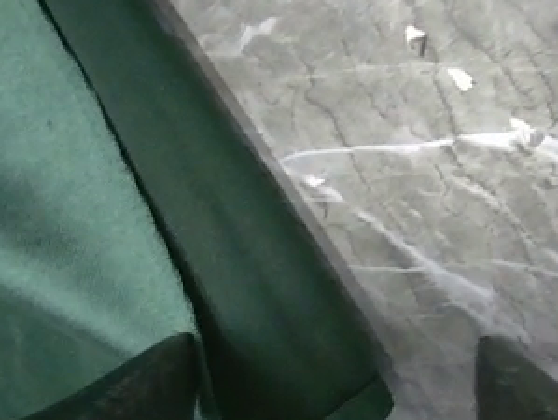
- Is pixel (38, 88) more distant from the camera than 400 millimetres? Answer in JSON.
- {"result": false}
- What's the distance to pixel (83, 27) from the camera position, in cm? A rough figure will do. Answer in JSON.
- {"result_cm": 15}
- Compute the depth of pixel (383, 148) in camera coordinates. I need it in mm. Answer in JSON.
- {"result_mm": 140}
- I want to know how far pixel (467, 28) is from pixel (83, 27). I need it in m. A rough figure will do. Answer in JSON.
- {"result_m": 0.08}
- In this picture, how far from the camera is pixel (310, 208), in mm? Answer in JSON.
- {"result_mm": 153}
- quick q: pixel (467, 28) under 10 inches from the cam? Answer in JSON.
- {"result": true}
